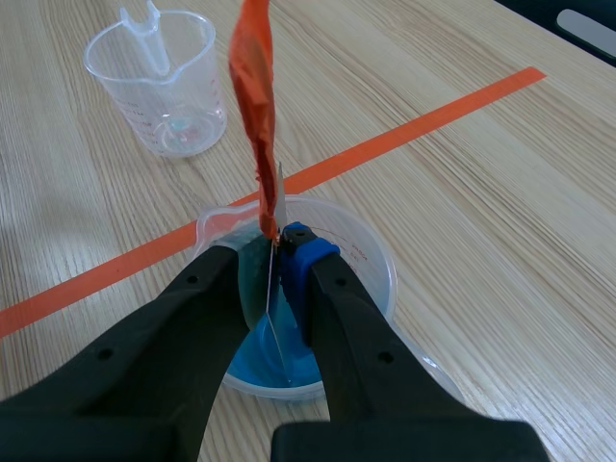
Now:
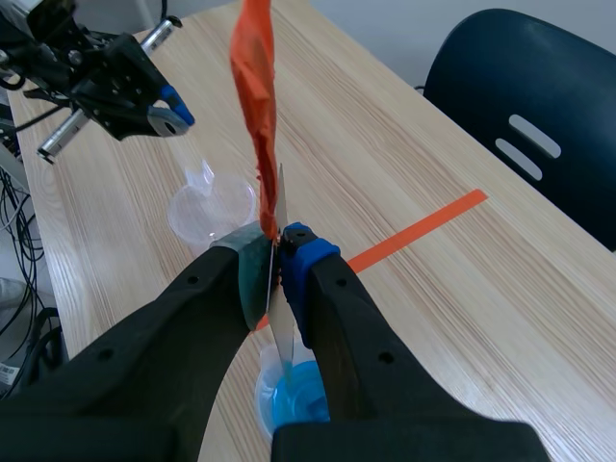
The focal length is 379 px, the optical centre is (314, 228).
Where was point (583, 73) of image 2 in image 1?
out of view
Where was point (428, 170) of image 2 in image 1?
[462, 49]
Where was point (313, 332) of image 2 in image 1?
on the gripper
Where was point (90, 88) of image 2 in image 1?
out of view
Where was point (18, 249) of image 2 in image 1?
out of view
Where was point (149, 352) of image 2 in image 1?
on the gripper
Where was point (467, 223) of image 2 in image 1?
[520, 105]
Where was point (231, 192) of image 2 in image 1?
[187, 43]
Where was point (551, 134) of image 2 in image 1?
out of view
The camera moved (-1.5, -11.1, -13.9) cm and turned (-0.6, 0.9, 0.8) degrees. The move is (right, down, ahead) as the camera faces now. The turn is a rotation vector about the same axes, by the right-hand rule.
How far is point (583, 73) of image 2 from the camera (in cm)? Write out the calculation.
Match in image 1: out of view, so can't triangulate
Estimated depth ~ 55.1 cm
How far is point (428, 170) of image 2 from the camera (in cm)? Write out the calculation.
Match in image 1: (462, 49)
Lens distortion: small
Without the rotation = (462, 49) rotated by (0.6, -0.9, -0.8) degrees = (453, 43)
Shift in y = 43 - 170 = -127 px
Pixels from centre = 43 - 228 = -185 px
Depth = (focal length * move down - pixels from centre * move ahead) / shift = (379 * (-11.1) - (-185) * (-13.9)) / (-127) = (-4206.9 - 2571.5) / (-127) = -6778.4 / (-127) = 53.4 cm
